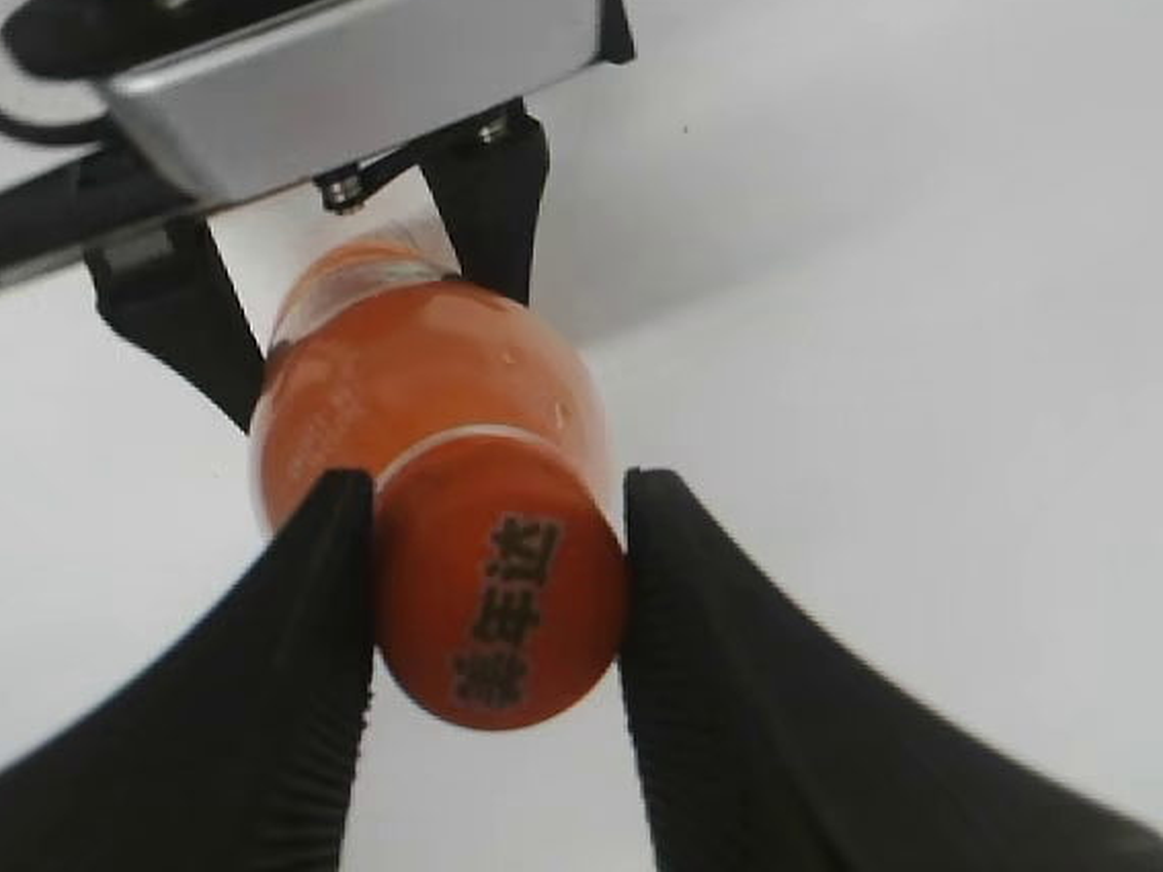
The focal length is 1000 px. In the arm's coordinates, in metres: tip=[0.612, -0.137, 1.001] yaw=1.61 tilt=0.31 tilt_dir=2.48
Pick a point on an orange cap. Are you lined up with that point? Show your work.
Orange cap: pixel (503, 596)
Where the gripper would land: (501, 553)
Gap right in the picture ≈ -0.003 m
Gap up in the picture ≈ 0.000 m
Picture right, in the arm's axes = (cos(yaw), sin(yaw)) = (cos(1.61), sin(1.61)) = (-0.039, 0.999)
Picture up, in the arm's axes = (-sin(yaw), cos(yaw)) = (-0.999, -0.039)
Move = gap right * picture right + gap up * picture up = -0.003 * (-0.039, 0.999) + 0.000 * (-0.999, -0.039) = (0.000, -0.003) m
Target = tip + move = (0.612, -0.137) + (0.000, -0.003) = (0.612, -0.140) m
Distance to move = sqrt(0.000^2 + (-0.003)^2) = 0.003 m
Lined up (within 0.02 m)? 0.003 < 0.02, so yes
